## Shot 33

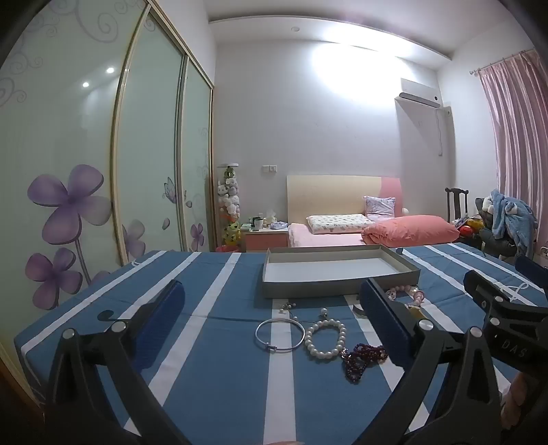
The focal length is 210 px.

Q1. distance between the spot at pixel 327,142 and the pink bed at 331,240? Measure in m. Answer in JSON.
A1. {"result_m": 1.24}

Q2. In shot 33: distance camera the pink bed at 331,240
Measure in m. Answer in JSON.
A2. {"result_m": 1.79}

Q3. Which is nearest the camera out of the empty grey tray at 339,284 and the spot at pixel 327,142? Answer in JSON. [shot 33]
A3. {"result": "empty grey tray at 339,284"}

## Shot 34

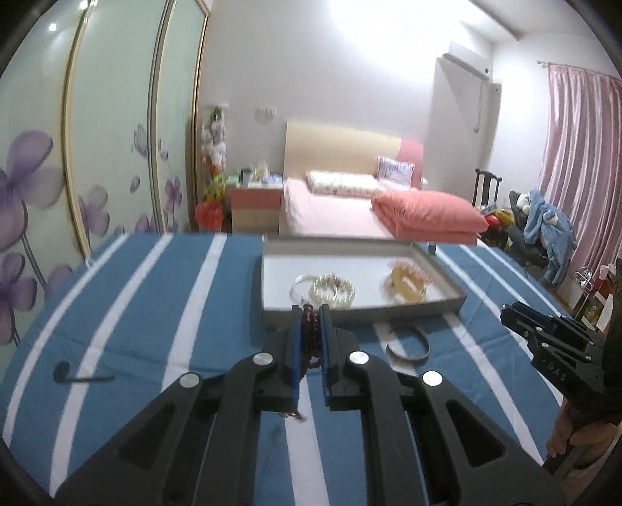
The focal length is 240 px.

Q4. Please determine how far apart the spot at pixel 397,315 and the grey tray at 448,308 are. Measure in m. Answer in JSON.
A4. {"result_m": 0.10}

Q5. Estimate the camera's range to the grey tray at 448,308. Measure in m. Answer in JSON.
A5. {"result_m": 0.33}

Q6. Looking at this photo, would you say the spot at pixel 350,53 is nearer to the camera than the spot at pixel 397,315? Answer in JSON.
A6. {"result": false}

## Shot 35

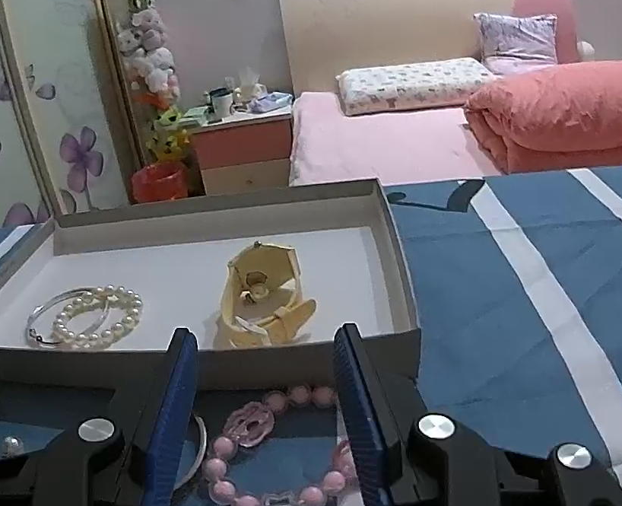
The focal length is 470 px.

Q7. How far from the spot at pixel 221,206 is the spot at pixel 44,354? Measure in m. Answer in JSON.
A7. {"result_m": 0.22}

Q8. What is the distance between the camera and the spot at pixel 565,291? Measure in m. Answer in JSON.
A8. {"result_m": 0.29}

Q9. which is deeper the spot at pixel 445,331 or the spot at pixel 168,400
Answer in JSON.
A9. {"result": "spot at pixel 445,331"}

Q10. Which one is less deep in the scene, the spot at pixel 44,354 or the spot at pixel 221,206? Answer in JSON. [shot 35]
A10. {"result": "spot at pixel 44,354"}

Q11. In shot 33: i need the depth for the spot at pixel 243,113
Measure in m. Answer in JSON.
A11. {"result_m": 2.30}

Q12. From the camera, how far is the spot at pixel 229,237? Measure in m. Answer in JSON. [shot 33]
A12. {"result_m": 2.30}

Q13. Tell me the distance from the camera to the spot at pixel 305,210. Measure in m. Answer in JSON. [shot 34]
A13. {"result_m": 1.56}

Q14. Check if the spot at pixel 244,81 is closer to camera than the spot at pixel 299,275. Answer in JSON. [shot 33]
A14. {"result": false}

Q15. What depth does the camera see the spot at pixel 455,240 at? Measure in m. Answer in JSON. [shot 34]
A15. {"result_m": 1.33}

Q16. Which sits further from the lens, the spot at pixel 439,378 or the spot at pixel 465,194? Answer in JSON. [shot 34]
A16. {"result": "spot at pixel 465,194"}

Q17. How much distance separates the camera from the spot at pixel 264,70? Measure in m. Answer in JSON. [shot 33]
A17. {"result_m": 2.19}

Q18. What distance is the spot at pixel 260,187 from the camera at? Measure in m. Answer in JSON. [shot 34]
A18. {"result_m": 1.92}

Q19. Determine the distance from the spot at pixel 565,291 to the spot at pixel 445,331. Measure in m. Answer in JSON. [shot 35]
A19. {"result_m": 0.10}

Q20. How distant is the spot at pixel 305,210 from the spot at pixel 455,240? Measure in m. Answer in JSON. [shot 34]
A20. {"result_m": 1.01}

